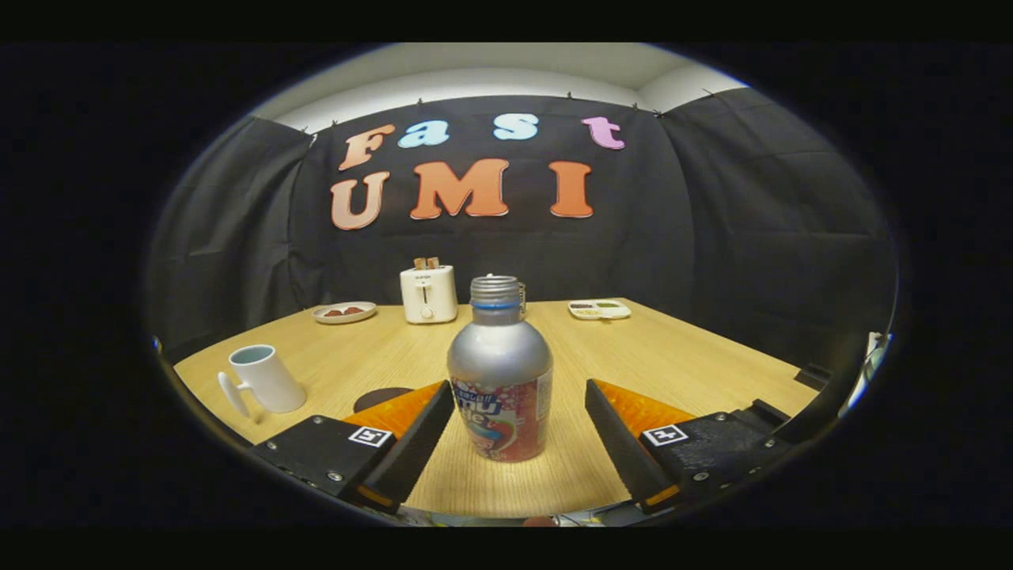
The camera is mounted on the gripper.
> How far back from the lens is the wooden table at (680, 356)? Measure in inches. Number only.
13.6
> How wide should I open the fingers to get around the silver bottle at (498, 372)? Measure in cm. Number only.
6.8
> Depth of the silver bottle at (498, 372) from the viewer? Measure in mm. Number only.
144
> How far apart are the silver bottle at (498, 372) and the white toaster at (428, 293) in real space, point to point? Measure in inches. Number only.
22.8
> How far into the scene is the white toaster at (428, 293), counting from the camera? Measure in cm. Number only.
67.5
